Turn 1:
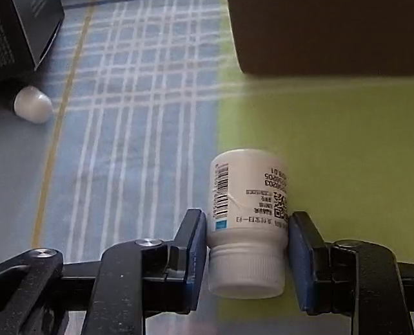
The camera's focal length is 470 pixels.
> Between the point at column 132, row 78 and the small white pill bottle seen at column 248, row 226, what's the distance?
124 millimeters
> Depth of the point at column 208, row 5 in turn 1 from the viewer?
249 millimeters
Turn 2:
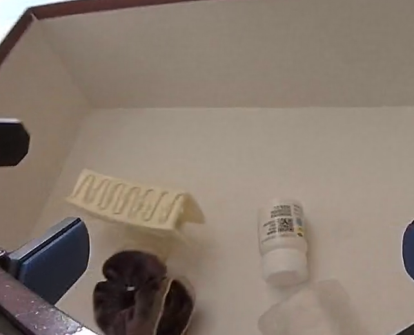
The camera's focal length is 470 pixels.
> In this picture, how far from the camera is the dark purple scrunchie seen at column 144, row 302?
262 millimeters
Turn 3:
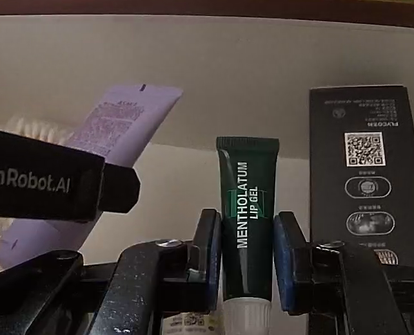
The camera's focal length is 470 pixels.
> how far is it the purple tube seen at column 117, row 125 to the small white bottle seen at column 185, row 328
97 millimeters
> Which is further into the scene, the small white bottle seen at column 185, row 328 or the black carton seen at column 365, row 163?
the small white bottle
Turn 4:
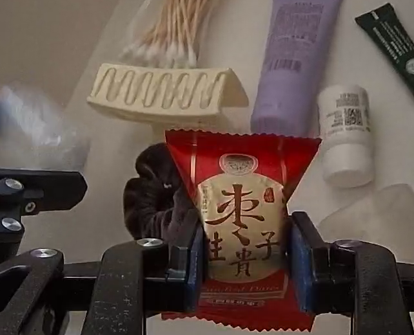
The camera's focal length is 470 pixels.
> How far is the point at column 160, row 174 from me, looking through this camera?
248 millimeters
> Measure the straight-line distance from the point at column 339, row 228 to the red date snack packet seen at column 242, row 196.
102 millimeters
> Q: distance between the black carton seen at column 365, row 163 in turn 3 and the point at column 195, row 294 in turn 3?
112 millimeters
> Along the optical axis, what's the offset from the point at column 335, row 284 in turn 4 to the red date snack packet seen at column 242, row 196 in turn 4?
41 millimeters
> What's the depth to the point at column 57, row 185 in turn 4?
201 millimeters
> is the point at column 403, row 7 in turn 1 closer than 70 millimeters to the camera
nope
